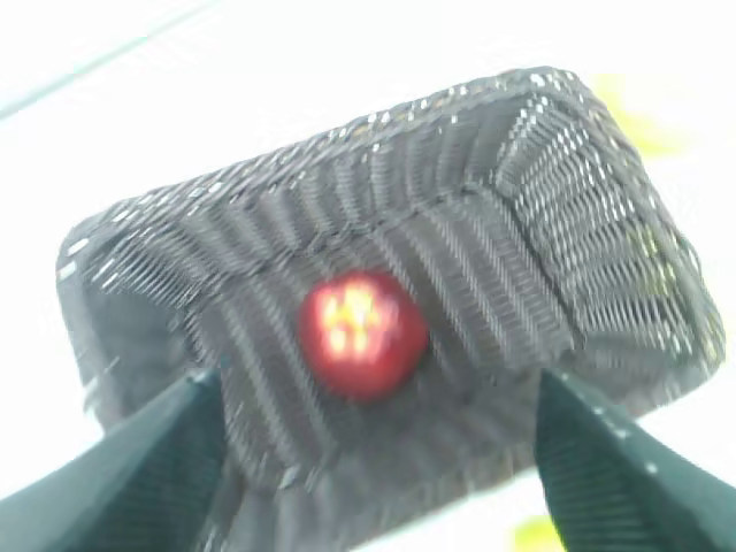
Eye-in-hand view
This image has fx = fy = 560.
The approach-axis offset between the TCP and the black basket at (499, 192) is 9 inches.
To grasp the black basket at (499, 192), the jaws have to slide right.
